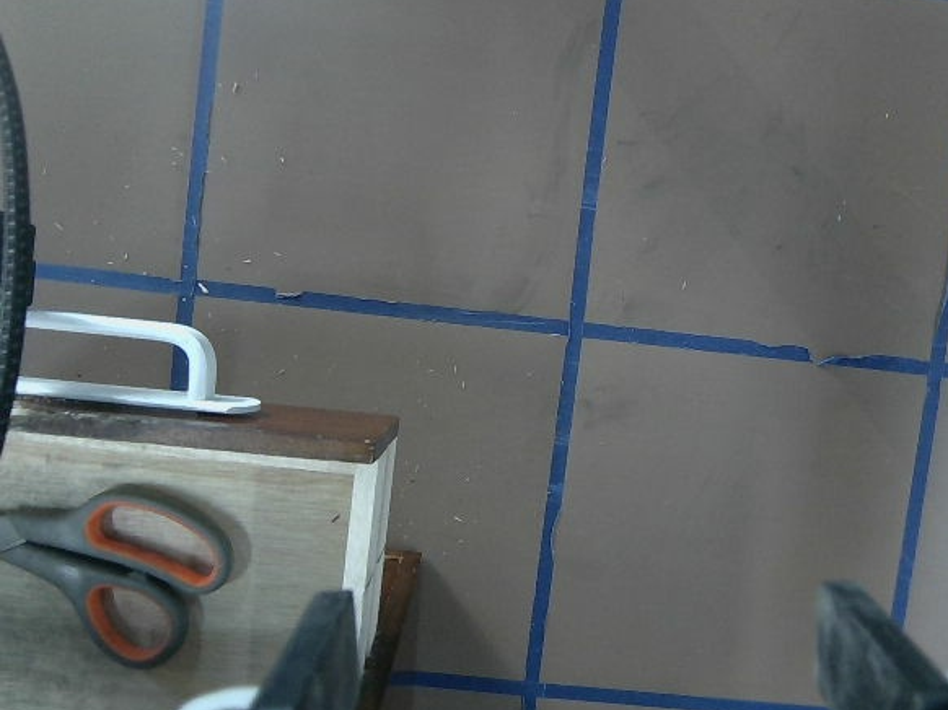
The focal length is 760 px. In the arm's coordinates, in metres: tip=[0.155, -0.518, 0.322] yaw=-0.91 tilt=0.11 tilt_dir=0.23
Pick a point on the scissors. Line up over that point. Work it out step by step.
Scissors: pixel (136, 549)
Going straight down, the gripper lands at: (524, 421)
Error right in the picture ≈ -0.187 m
Error up in the picture ≈ -0.040 m
Picture right, in the arm's axes = (cos(yaw), sin(yaw)) = (cos(-0.91), sin(-0.91)) = (0.614, -0.790)
Picture up, in the arm's axes = (-sin(yaw), cos(yaw)) = (0.790, 0.614)
Move = error right · picture right + error up · picture up = -0.187 · (0.614, -0.790) + (-0.040) · (0.790, 0.614) = (-0.146, 0.123) m
New position = tip + move = (0.155, -0.518) + (-0.146, 0.123) = (0.009, -0.395) m
Length of the move = √((-0.146)² + 0.123²) = 0.191 m
Lined up before the move (within 0.02 m)? 0.191 ≥ 0.02, so no
